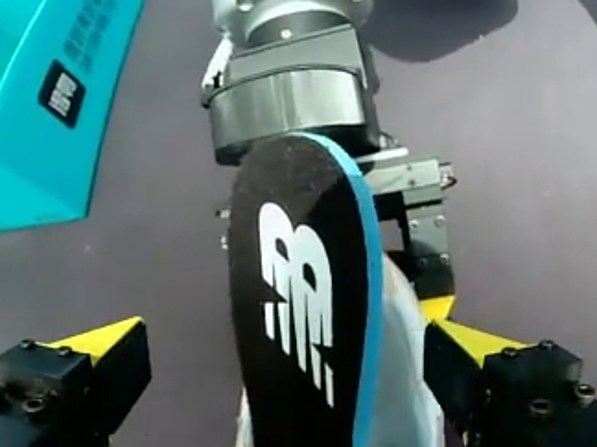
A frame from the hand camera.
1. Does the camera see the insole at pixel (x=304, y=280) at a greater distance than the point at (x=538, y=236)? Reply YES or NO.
NO
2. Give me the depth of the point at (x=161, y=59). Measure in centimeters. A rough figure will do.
40 cm
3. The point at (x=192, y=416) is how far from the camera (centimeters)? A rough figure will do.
25 cm
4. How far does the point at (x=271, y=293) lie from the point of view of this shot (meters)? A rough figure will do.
0.12 m
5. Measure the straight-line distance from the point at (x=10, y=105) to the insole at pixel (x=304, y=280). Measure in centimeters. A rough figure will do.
31 cm
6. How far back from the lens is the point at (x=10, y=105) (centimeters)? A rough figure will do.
25 cm
